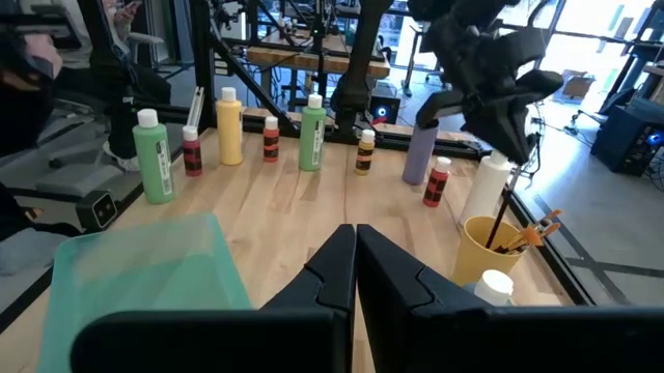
If the two objects were actually the same size, which would look smaller in the image, the yellow cup or the yellow bottle at (x=229, y=113)?
the yellow bottle
Which direction, right or left from the camera's perspective, does the green bottle at (x=150, y=138) travel if someone pushes it directly away from the yellow cup?
left
To bring the yellow cup horizontally closer to the yellow bottle at (x=229, y=113), is moving it rightward in the image the wrong way?
yes
Towing the yellow cup and the yellow bottle at (x=229, y=113) away from the lens together, is the yellow cup the trailing one?
yes
If the photo is trimmed a little at a time from the bottom, which of the yellow cup or the green bottle at (x=150, y=138) gets cut off first?
the yellow cup
Which would survive longer if the image were gradually cropped from the left: the yellow bottle at (x=229, y=113) or the white bottle at (x=494, y=169)?
the white bottle
